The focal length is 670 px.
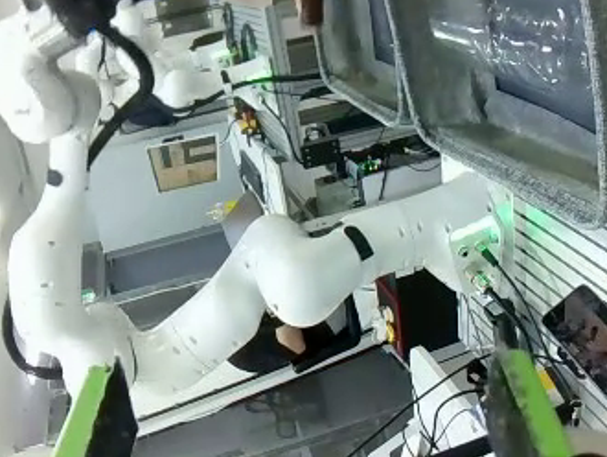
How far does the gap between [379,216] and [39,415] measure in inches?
140.93

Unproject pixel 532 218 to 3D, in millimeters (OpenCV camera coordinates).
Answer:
(332, -13, 929)

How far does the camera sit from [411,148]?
249.0 centimetres

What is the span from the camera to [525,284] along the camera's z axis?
3.232 feet

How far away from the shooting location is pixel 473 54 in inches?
25.79

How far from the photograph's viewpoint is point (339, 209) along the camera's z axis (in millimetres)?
2526

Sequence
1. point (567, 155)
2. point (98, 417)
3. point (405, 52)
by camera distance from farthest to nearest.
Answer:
point (405, 52)
point (567, 155)
point (98, 417)

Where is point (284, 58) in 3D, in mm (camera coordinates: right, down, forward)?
(-66, -589, 2263)

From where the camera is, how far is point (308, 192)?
2464 millimetres

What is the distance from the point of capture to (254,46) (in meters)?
2.459

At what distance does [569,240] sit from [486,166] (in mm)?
334

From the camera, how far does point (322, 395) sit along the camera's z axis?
417.4cm

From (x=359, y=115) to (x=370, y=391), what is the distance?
2.192m

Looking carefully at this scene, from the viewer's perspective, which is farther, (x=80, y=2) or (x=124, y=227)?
(x=124, y=227)

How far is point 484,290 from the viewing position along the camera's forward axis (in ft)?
3.358

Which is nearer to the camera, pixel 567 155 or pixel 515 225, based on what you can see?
pixel 567 155

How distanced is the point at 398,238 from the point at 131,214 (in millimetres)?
4739

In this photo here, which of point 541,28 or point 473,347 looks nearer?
point 541,28

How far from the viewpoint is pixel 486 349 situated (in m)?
1.183

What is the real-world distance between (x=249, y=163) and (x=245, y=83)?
22.36 inches

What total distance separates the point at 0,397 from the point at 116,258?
2172 millimetres

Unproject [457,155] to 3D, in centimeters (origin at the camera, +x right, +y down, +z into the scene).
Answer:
(15.0, -7.0, 63.7)

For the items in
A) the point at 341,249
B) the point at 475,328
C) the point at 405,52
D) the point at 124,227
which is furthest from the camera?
the point at 124,227
